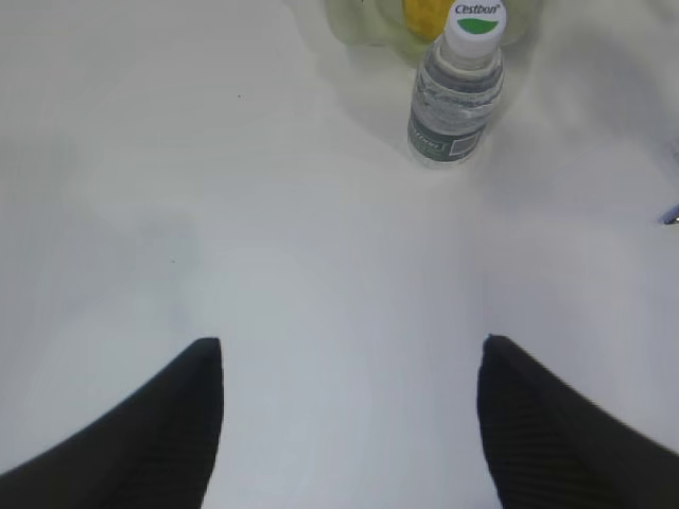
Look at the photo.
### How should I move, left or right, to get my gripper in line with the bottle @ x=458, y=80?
Right

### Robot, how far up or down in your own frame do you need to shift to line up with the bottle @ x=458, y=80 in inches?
Up 2 inches

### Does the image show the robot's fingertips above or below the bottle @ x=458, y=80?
Below

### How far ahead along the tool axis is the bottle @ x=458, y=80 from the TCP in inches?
About 9 inches

